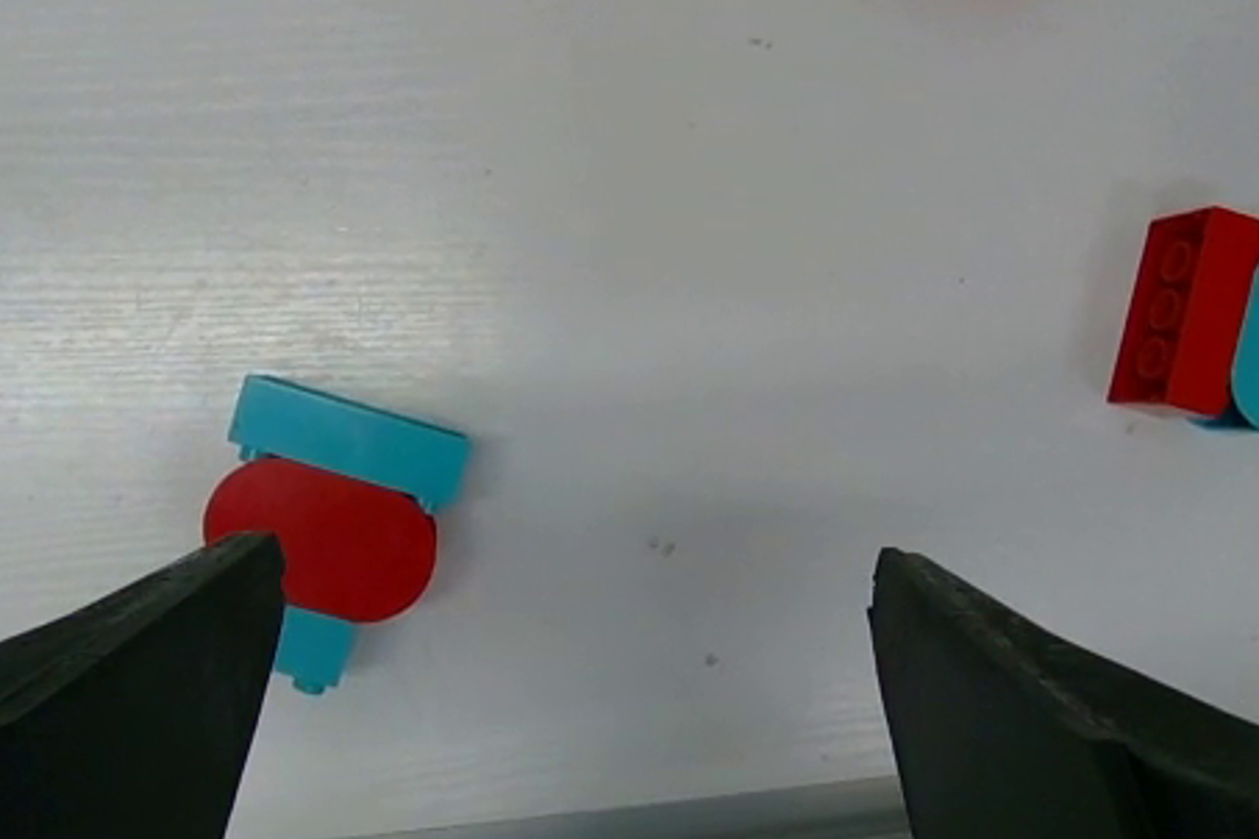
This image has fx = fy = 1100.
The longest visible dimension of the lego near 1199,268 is 6.2 centimetres.
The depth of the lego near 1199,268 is 33.3 centimetres.
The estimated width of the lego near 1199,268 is 3.5 centimetres.
